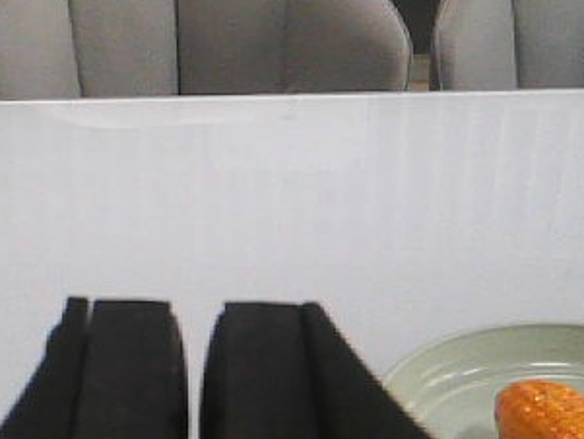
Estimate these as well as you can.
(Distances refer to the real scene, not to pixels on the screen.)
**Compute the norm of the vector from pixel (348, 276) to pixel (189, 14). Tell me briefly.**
Looks like 651mm.

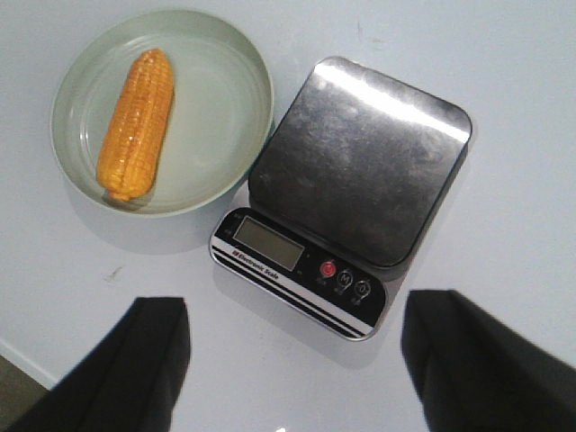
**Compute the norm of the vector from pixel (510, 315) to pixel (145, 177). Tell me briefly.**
Looks like 304mm.

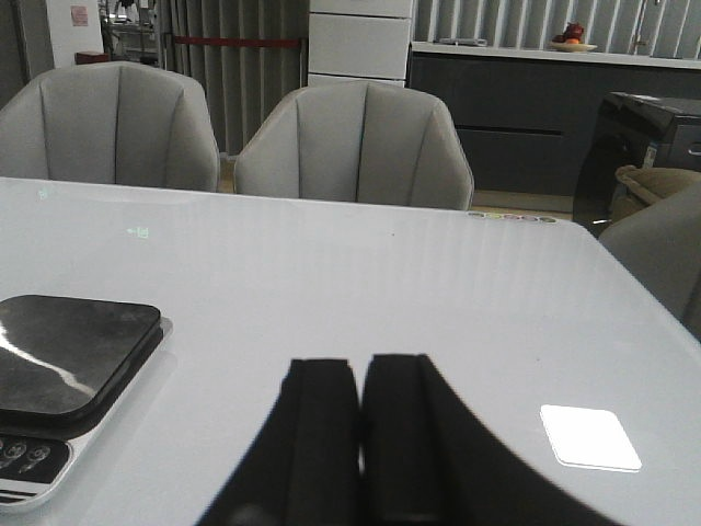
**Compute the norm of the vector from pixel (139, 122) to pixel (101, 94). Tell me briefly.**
Looks like 103mm.

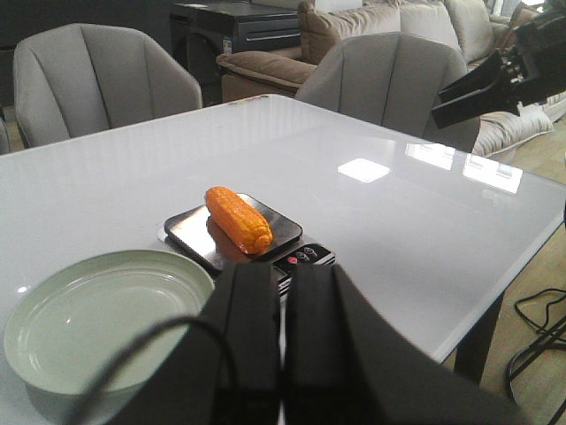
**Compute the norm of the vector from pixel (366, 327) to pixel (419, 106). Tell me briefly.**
Looks like 1210mm.

